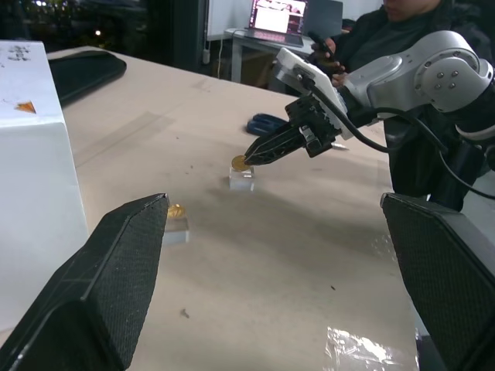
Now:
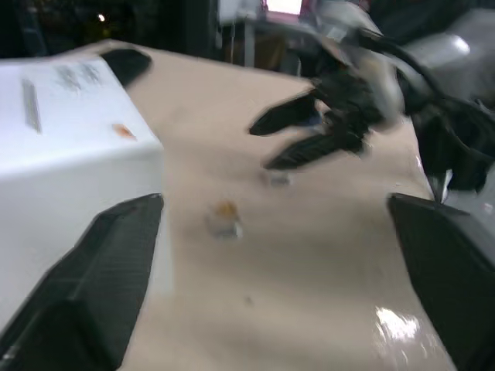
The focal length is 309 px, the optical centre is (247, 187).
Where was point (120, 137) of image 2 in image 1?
[17, 113]
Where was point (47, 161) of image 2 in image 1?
out of view
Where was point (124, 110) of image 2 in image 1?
[41, 87]
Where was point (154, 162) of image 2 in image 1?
[62, 142]
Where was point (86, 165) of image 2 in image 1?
out of view
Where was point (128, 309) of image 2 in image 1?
on the gripper
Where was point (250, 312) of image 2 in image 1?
[185, 326]
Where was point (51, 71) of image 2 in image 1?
out of view
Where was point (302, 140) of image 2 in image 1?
moved
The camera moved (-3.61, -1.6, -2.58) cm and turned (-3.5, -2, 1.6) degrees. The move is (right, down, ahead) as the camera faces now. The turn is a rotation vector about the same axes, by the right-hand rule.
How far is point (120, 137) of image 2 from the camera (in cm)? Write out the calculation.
In image 1: (17, 113)
Lens distortion: small
Without the rotation = (17, 113) rotated by (3.5, 2, -1.6) degrees = (28, 101)
Shift in x = 28 - 120 = -92 px
Pixels from centre = 28 - 247 = -219 px
Depth = (focal length · move right - pixels from centre · move ahead) / shift = (309 · (-3.61) - (-219) · (-2.58)) / (-92) = (-1115.49 - 565.02) / (-92) = -1680.51 / (-92) = 18.3 cm
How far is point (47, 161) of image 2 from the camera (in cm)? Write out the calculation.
In image 1: out of view, so can't triangulate
Estimated depth ≈ 15.6 cm
